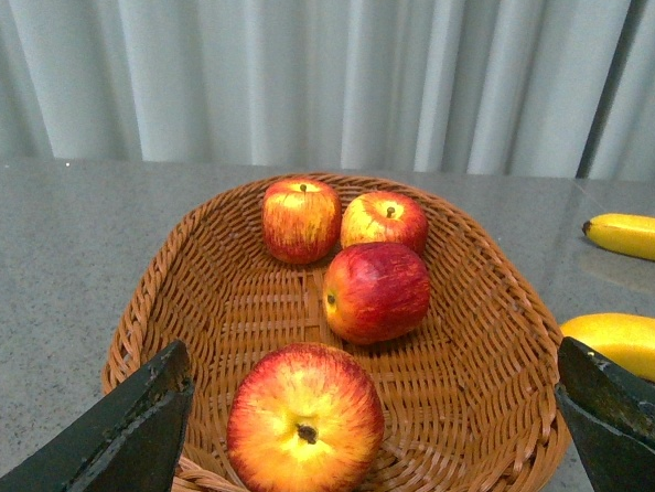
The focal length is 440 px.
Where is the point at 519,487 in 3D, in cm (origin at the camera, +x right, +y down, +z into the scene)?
(7.2, 9.0, 16.2)

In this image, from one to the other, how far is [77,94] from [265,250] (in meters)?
0.44

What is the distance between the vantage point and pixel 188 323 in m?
0.29

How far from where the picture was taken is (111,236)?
457mm

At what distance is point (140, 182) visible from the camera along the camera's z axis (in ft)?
1.96

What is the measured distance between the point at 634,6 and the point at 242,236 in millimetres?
572

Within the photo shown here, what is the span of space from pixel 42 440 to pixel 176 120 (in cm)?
49.8

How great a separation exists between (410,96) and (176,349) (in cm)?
61.2

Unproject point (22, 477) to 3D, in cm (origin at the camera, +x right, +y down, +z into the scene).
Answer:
(-4.2, 3.2, 6.0)

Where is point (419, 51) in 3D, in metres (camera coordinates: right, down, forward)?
(0.125, -0.265, 0.601)

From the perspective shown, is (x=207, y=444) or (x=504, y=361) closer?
(x=207, y=444)

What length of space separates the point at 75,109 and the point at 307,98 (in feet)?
1.11

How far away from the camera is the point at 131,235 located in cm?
46.1

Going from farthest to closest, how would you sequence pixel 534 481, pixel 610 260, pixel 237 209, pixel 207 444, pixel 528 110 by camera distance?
1. pixel 528 110
2. pixel 610 260
3. pixel 237 209
4. pixel 207 444
5. pixel 534 481

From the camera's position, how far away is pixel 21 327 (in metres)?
0.33

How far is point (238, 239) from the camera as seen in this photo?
1.282ft

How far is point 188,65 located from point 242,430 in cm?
57.7

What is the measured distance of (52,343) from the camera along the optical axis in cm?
31.4

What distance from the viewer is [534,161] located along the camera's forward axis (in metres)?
0.67

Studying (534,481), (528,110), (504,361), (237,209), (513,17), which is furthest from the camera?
(528,110)

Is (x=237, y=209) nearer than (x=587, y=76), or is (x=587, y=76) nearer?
(x=237, y=209)

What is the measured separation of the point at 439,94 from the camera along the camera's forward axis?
606 mm

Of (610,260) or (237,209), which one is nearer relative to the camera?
(237,209)
